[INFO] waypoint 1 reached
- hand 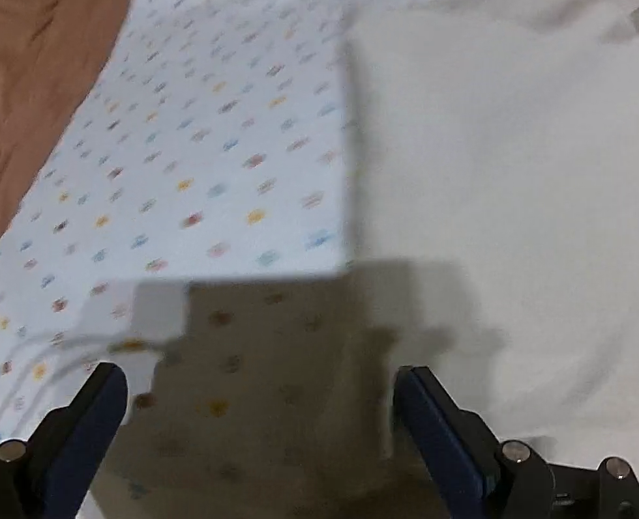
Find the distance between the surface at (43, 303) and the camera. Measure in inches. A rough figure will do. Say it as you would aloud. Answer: Six inches
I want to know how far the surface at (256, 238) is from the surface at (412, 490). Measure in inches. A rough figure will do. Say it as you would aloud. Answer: Five inches
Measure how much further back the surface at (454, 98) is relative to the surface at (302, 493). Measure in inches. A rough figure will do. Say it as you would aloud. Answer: Three inches
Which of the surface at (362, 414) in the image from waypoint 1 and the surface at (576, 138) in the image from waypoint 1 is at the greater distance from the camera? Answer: The surface at (576, 138) in the image from waypoint 1
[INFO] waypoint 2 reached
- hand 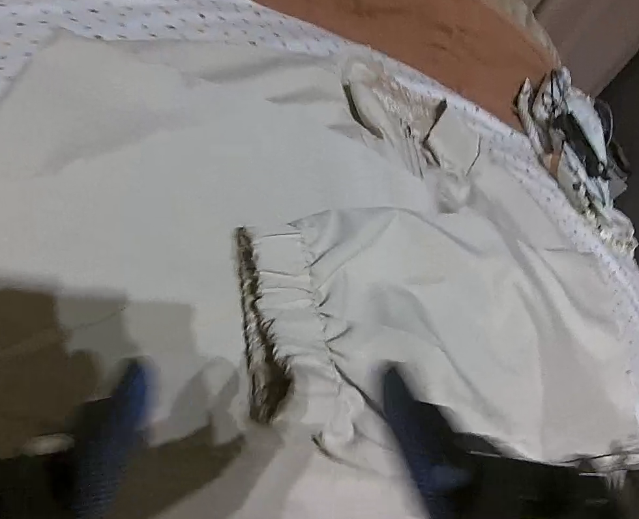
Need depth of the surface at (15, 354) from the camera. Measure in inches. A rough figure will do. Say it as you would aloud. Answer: Five inches
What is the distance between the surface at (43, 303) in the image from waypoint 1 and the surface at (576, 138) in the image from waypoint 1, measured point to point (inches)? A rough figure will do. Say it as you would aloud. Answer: Eleven inches
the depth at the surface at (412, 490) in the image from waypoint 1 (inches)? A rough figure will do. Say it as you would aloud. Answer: Four inches
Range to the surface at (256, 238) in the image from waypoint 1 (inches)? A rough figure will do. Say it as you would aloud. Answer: Seven inches
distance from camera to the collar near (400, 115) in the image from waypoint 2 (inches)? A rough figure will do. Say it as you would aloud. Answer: Seventeen inches
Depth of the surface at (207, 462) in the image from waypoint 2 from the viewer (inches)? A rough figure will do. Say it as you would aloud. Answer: Six inches
